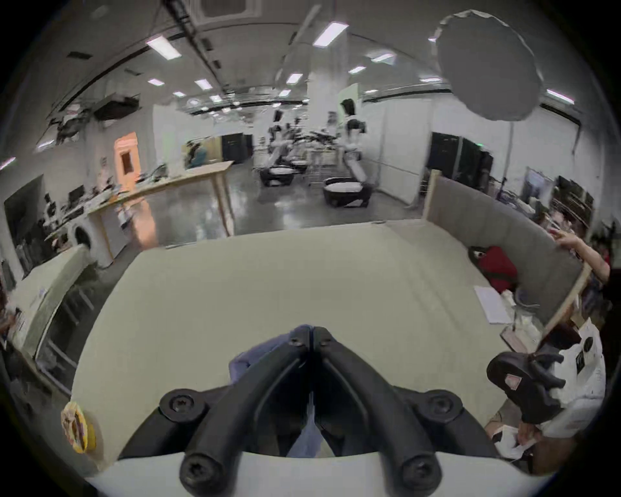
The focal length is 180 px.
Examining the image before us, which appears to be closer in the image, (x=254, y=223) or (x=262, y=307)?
(x=262, y=307)

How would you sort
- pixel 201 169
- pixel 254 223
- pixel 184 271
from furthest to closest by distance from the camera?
pixel 254 223 > pixel 201 169 > pixel 184 271

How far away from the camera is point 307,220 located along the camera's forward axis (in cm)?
229.8

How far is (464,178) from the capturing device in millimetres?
3036

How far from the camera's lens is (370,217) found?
2.338 m

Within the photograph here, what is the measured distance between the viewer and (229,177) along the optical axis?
4.788 m

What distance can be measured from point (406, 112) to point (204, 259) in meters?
3.267

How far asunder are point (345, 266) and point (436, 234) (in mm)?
721

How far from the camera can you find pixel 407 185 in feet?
8.521

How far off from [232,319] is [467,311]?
2.790 feet

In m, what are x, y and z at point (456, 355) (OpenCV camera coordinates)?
(0.440, 0.321, 0.377)

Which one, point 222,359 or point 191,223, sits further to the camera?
point 191,223

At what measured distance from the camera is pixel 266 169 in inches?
131.85

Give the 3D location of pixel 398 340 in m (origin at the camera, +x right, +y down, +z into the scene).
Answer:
(0.259, 0.269, 0.457)

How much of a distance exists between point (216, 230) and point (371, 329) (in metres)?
2.139

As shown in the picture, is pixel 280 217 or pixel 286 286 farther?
pixel 280 217

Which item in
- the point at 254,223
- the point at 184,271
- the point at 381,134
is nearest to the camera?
the point at 184,271

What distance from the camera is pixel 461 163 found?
9.133 ft

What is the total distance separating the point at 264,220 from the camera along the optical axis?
2.322 meters

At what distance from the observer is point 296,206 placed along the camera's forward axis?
2665 mm

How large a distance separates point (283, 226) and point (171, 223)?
186.5cm

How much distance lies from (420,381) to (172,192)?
5939 millimetres

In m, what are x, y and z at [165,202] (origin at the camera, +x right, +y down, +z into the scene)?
(-3.446, -1.102, 3.378)
